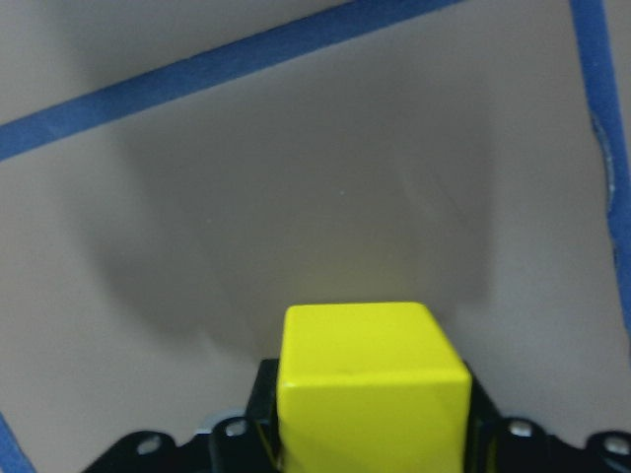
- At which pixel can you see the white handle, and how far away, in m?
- I can't find the white handle in this picture.
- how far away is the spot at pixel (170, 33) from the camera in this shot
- About 0.139 m
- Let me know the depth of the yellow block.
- About 0.116 m
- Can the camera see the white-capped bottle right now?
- No
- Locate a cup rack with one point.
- I can't answer that: there isn't a cup rack in the photo.
